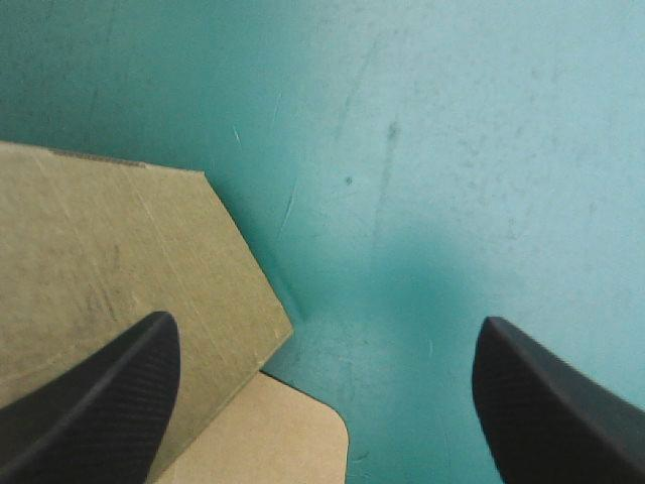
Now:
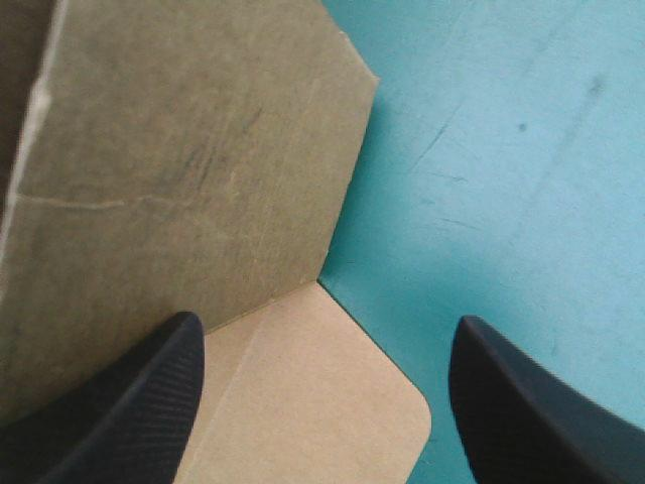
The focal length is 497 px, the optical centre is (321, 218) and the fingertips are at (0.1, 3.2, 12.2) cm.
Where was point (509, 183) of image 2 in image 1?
[354, 226]
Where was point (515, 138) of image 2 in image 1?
[347, 190]
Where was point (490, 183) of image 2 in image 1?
[340, 231]
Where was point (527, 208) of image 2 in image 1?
[374, 242]
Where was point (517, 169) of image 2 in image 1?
[356, 214]
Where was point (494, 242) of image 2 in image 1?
[358, 278]
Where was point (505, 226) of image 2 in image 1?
[362, 262]
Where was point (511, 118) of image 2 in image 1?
[338, 176]
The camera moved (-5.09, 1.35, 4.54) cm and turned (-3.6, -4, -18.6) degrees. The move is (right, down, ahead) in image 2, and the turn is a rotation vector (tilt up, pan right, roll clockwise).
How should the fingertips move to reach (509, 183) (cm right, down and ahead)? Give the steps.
Same point in image 1: (354, 226)
Lens distortion: small
Corrected for the turn = (354, 226) rotated by (3.6, 4, 18.6) degrees = (389, 211)
Parallax in x = 389 - 509 = -120 px
Pixels from centre = 389 - 321 = 68 px
Depth = (focal length * move right - pixels from centre * move ahead) / parallax = (497 * (-5.09) - 68 * 4.54) / (-120) = (-2529.73 - 308.72) / (-120) = -2838.45 / (-120) = 23.7 cm
Right of the camera = (x - centre x) * depth / focal length = (509 - 321) * 23.7 / 497 = 9.0 cm
Down from the camera = (y - centre y) * depth / focal length = (183 - 218) * 23.7 / 497 = -1.7 cm
From the fingertips = (right, down, depth) - fingertips = (9.0, -1.7, 23.7) - (0.1, 3.2, 12.2) = (8.9, -4.9, 11.5) cm
If I closed now, would that point be between the fingertips? no
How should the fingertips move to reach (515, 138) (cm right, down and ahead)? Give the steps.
Same point in image 1: (347, 190)
Lens distortion: small
Corrected for the turn = (347, 190) rotated by (3.6, 4, 18.6) degrees = (394, 174)
Parallax in x = 394 - 515 = -121 px
Pixels from centre = 394 - 321 = 73 px
Depth = (focal length * move right - pixels from centre * move ahead) / parallax = (497 * (-5.09) - 73 * 4.54) / (-121) = (-2529.73 - 331.42) / (-121) = -2861.15 / (-121) = 23.6 cm
Right of the camera = (x - centre x) * depth / focal length = (515 - 321) * 23.6 / 497 = 9.2 cm
Down from the camera = (y - centre y) * depth / focal length = (138 - 218) * 23.6 / 497 = -3.8 cm
From the fingertips = (right, down, depth) - fingertips = (9.2, -3.8, 23.6) - (0.1, 3.2, 12.2) = (9.1, -7.0, 11.4) cm
If I closed now, would that point be between the fingertips? no
